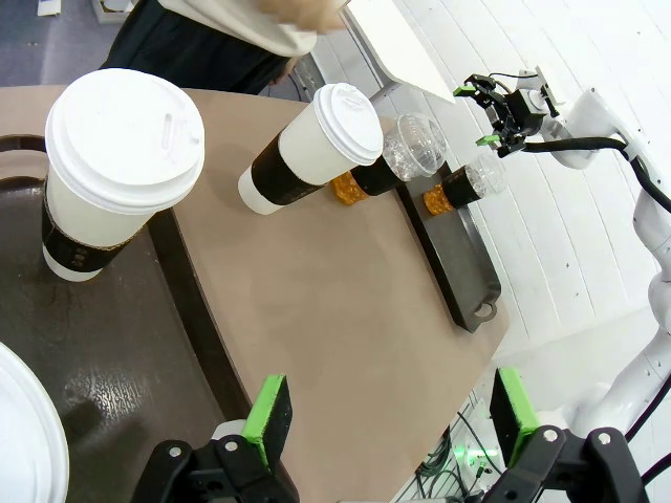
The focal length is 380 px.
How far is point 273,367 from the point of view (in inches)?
14.95

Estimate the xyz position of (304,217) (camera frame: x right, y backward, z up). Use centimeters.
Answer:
(-4.1, -50.6, 5.3)

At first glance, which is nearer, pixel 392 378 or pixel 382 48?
pixel 392 378

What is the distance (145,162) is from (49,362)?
0.615 feet

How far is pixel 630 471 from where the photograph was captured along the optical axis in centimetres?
6.1

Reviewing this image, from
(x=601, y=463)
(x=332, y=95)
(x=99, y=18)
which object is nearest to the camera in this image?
(x=601, y=463)

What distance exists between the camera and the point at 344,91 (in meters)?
0.35

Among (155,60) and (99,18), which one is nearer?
(155,60)

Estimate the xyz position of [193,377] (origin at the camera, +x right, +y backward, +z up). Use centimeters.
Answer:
(-12.6, -31.1, -10.7)

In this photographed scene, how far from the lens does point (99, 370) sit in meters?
0.25

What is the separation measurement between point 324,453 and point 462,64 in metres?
1.43

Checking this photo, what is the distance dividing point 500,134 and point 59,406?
2.221 ft

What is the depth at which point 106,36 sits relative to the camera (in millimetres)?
1256

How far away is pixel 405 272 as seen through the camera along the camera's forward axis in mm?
644

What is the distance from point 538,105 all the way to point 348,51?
1507 millimetres

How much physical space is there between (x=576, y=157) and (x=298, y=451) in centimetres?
64.1

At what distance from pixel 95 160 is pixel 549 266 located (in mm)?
1408

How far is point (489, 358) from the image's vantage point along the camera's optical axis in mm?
777

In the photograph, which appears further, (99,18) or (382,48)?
(99,18)

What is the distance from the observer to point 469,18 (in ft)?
4.04

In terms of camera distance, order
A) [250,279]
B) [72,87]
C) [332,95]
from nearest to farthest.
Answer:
[72,87], [332,95], [250,279]

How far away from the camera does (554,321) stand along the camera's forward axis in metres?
1.25

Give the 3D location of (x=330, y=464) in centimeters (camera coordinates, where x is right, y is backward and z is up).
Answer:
(-0.5, -38.0, -23.1)
